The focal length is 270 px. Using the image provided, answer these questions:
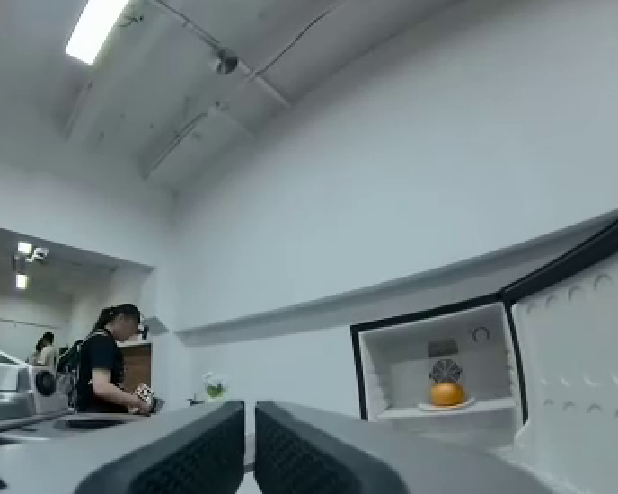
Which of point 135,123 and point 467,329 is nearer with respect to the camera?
point 467,329

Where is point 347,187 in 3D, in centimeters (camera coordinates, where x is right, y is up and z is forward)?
(23.3, 35.1, 164.6)

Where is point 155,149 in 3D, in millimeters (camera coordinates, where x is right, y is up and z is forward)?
(-1539, 1052, 2457)

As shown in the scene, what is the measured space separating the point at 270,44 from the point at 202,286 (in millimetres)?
1991

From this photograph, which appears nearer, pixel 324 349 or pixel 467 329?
pixel 467 329

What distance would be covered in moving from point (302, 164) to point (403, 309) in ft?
3.797

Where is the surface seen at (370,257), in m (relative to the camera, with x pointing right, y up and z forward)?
(0.325, -0.054, 1.452)

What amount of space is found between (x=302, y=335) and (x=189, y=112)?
209.9 centimetres

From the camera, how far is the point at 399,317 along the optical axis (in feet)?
2.323

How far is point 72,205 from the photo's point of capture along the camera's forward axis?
1.792 m

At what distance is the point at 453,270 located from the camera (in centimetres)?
128.7

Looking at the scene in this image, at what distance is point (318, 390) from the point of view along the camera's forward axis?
1.471 m

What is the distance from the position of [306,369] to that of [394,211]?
3.368 feet

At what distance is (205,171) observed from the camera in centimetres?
262.7

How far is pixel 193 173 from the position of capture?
108.83 inches

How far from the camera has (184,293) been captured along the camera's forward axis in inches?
89.02

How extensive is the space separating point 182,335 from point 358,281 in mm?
1726

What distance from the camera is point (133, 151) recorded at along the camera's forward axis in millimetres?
2435

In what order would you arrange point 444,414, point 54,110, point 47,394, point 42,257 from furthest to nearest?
point 42,257
point 54,110
point 444,414
point 47,394

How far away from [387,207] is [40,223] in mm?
2503

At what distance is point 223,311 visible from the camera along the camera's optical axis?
1930 millimetres

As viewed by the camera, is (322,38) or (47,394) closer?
(47,394)

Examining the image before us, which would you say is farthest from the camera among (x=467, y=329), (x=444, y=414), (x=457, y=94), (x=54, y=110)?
(x=54, y=110)
